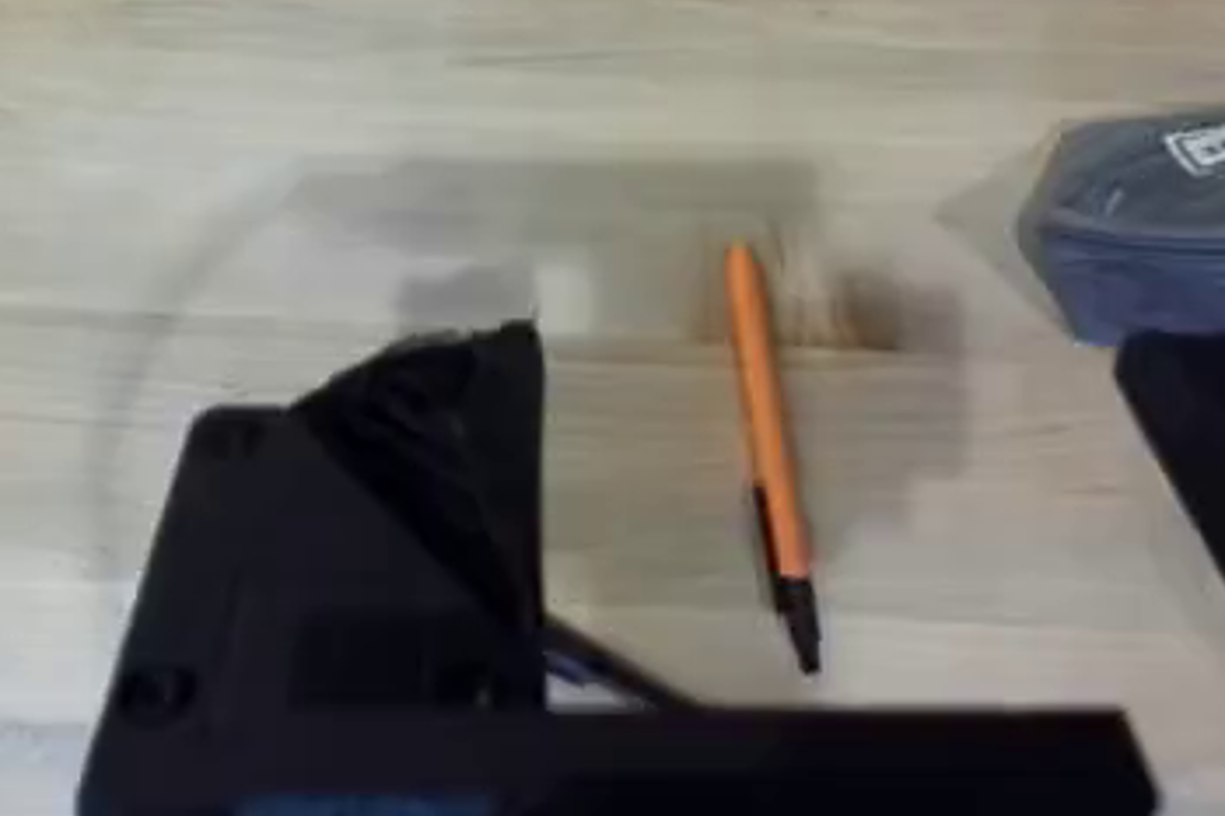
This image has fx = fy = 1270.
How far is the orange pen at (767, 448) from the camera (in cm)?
43.0
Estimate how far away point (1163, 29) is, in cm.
44.6
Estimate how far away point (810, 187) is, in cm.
44.2
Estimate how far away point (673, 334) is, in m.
0.439
